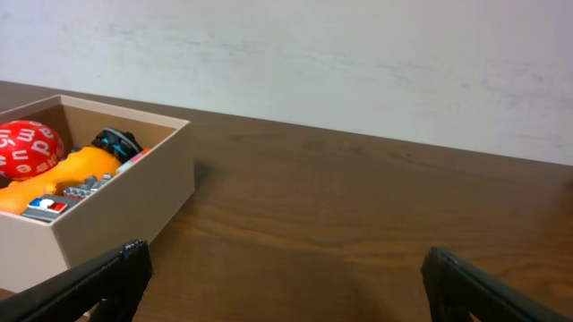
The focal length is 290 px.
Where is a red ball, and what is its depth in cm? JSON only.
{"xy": [32, 151], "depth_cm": 28.5}
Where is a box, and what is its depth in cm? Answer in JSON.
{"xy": [126, 213], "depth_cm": 25.5}
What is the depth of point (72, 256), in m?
0.20
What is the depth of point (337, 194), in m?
0.42
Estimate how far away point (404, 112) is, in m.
0.59
